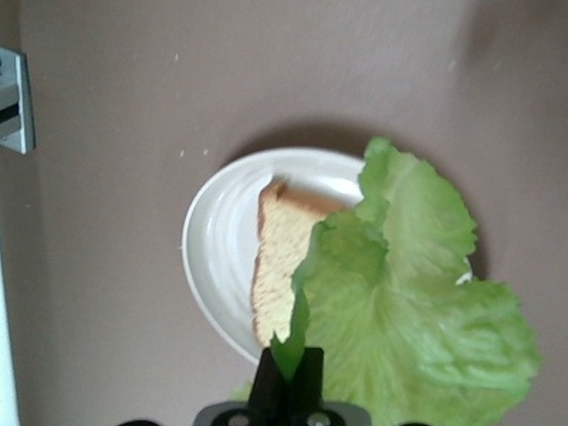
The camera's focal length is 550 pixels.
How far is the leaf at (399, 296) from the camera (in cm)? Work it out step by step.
True size ≈ 10.1 cm
Edge pixels: (311, 238), (532, 384)
Apparent size = √((532 - 311)² + (384 - 238)²) = 265 px
Distance = focal length × true size / apparent size = 550 × 10.1 / 265 = 21.0 cm
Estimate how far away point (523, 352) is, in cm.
20.2
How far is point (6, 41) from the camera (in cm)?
37.7
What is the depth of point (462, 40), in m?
0.287
